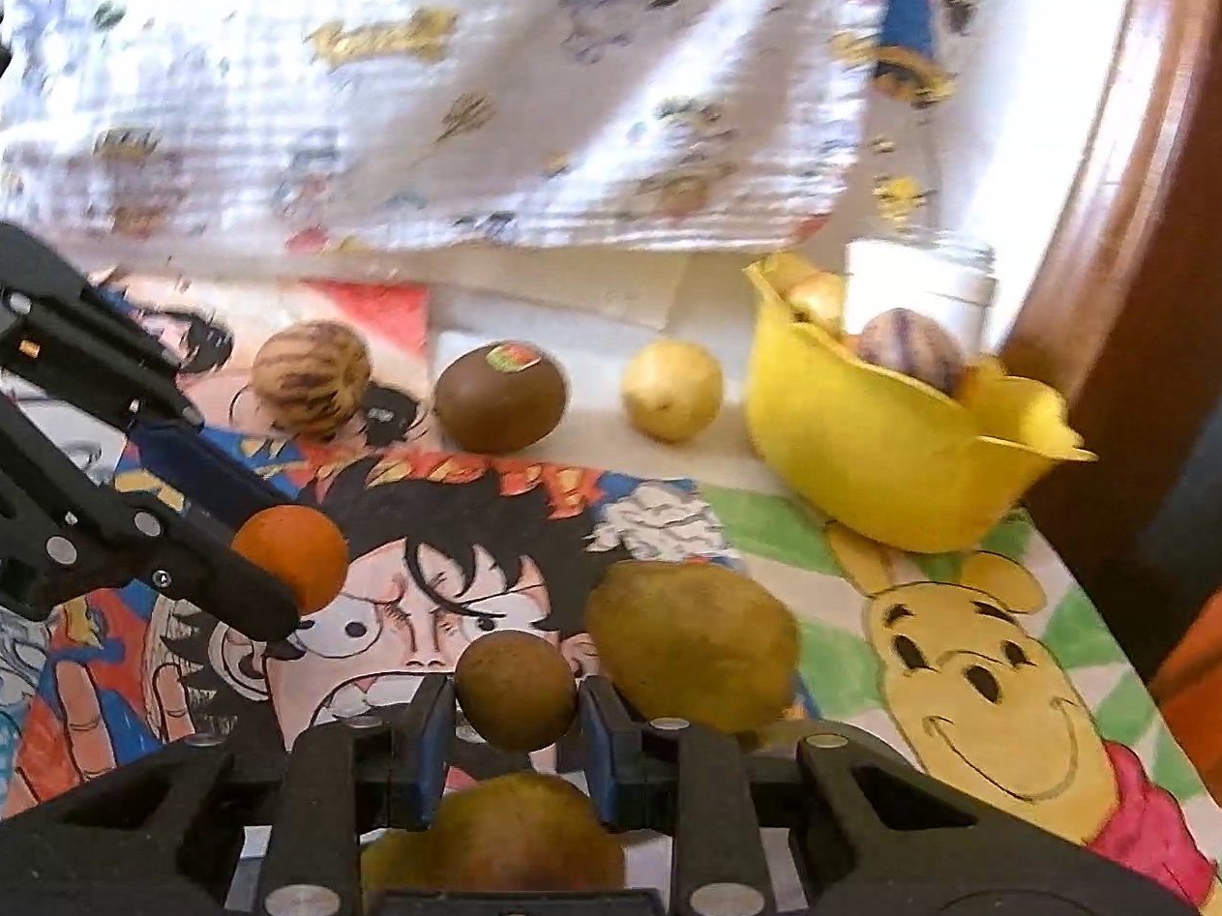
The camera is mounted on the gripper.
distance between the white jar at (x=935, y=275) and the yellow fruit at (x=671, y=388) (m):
0.147
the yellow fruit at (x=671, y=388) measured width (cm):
5.4
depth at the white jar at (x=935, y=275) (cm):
28.3
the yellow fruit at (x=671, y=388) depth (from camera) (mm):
361
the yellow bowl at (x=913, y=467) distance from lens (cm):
29.4
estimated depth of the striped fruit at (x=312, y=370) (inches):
11.1
